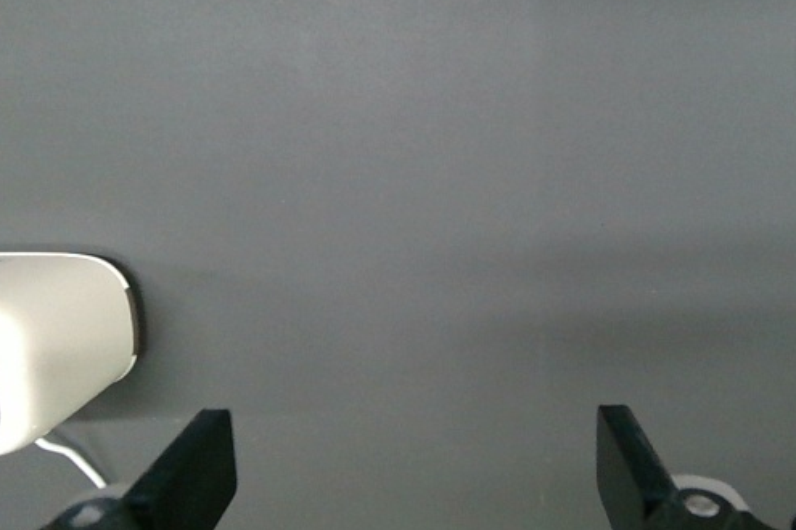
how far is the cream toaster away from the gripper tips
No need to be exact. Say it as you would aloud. Eighteen inches.
